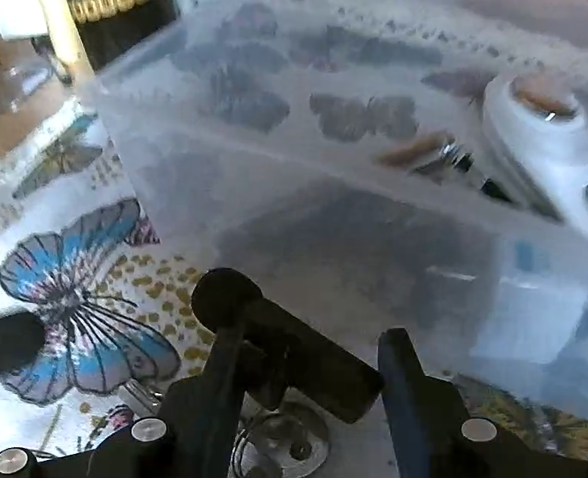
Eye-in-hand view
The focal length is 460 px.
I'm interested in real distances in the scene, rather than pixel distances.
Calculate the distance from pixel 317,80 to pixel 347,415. approx. 18.4 centimeters
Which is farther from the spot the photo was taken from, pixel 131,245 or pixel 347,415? pixel 131,245
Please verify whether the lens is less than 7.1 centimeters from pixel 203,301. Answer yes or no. no
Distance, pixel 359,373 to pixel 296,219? approx. 4.2 centimeters
